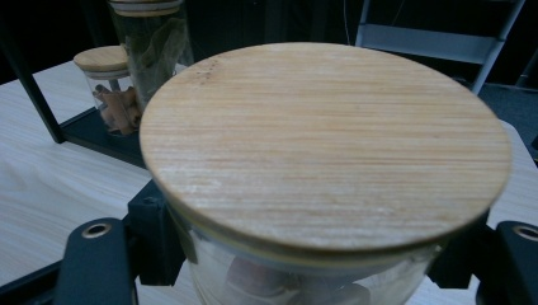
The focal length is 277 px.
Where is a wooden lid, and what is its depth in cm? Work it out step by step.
Location: (325, 144)
Edges: (142, 151), (509, 151)
Size in pixels = 509 - 142 = 367 px
Physical size ≈ 8.0 cm
Distance = focal length · physical size / size in pixels = 277 · 8.0 / 367 = 6.0 cm
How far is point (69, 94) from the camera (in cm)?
45.3
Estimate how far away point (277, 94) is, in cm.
7.6
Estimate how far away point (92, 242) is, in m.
0.07
